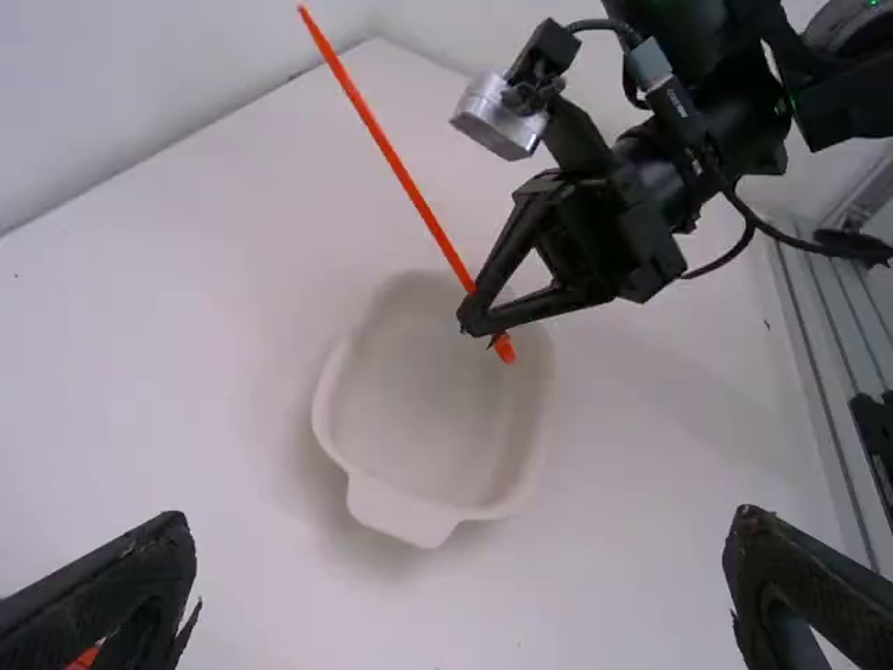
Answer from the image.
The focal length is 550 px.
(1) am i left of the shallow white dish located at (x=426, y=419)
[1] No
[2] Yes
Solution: 1
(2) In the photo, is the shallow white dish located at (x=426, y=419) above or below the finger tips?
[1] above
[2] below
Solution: 1
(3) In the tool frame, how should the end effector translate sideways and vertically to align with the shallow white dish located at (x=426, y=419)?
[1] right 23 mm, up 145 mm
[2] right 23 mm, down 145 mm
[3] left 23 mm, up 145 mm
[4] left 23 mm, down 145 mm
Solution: 4
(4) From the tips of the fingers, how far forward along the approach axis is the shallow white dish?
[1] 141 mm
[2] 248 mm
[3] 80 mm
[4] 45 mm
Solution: 2
